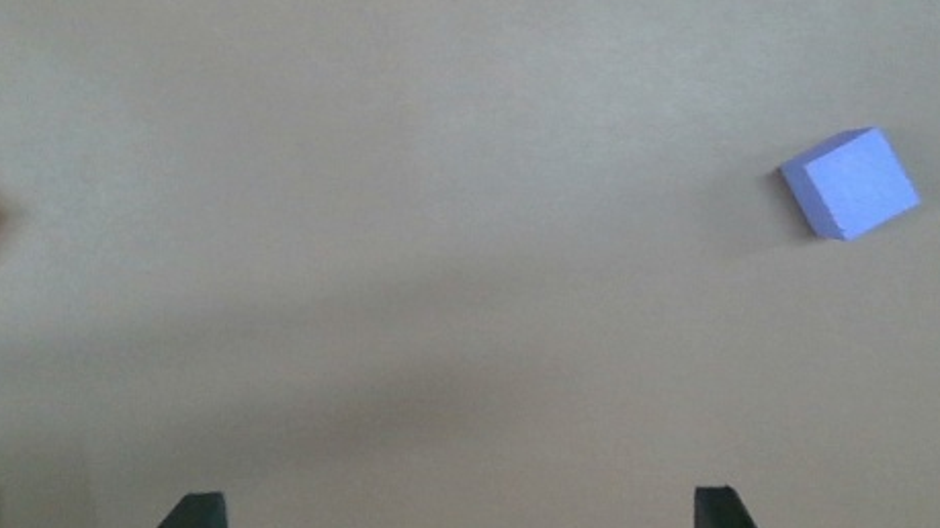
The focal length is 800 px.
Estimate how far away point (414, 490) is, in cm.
63.3
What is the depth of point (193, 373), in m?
0.63
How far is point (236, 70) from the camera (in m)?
0.61
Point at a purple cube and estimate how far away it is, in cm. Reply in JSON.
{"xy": [850, 187], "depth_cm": 55.3}
